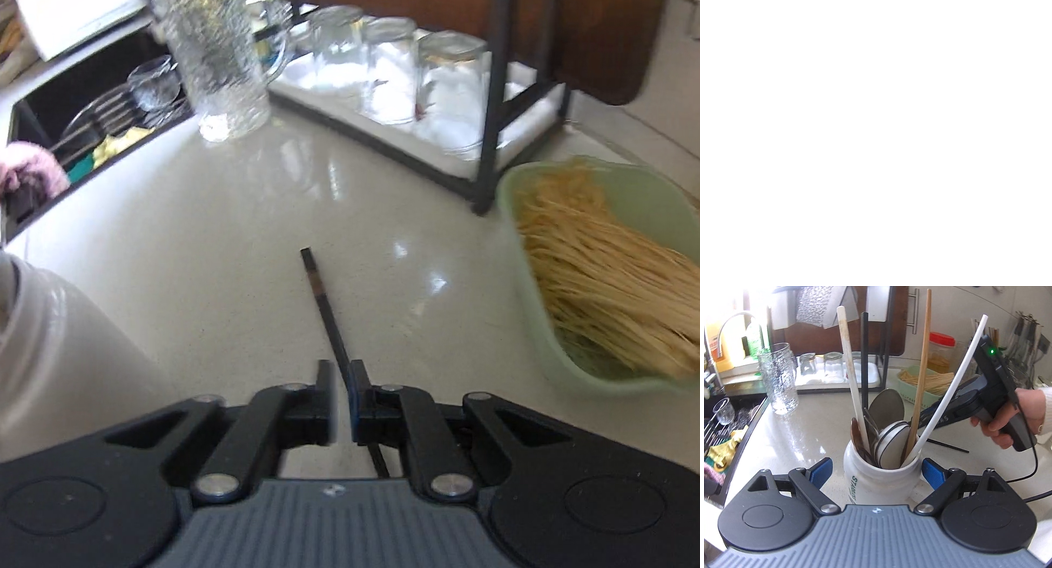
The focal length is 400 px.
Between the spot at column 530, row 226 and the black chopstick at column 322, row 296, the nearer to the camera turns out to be the spot at column 530, row 226.
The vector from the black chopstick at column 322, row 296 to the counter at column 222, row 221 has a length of eleven centimetres.
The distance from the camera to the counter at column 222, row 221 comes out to twenty-nine centimetres.
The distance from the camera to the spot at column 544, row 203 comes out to twenty centimetres.
